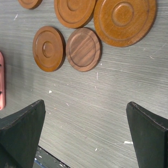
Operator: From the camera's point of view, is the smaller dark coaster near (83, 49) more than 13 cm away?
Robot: yes
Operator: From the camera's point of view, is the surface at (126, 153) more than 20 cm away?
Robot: yes
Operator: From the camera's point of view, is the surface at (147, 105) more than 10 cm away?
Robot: yes
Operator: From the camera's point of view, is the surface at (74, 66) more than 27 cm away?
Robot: yes
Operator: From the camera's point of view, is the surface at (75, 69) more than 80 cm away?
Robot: no
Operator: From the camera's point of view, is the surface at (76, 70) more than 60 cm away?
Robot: no
